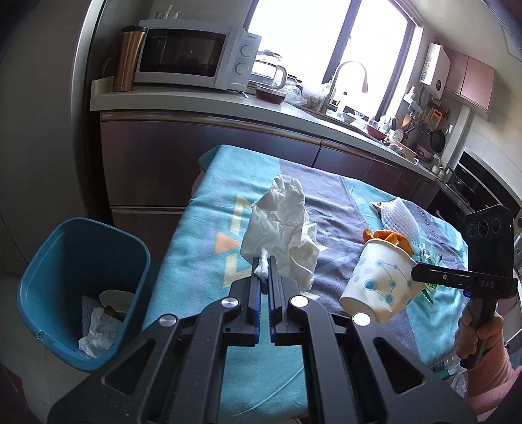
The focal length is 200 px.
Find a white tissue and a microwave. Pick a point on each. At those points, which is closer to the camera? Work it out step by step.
White tissue: pixel (280, 227), depth ~ 13.7 cm
Microwave: pixel (212, 55), depth ~ 49.9 cm
Compare the depths: 13.7 < 49.9
Closer to the camera: white tissue
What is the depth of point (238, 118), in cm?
52.5
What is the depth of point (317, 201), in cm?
34.0
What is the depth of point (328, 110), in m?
1.10
